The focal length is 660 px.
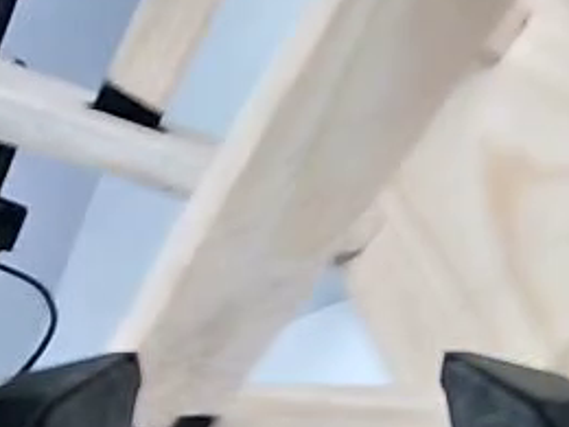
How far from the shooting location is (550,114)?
0.247m

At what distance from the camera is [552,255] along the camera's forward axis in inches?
8.63

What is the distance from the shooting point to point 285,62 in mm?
102

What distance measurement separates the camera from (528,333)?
21.2 centimetres

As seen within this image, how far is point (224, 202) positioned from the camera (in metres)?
0.106

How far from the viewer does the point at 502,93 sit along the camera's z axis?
27.2cm

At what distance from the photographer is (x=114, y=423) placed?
0.286 feet

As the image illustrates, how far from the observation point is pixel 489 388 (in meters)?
0.080
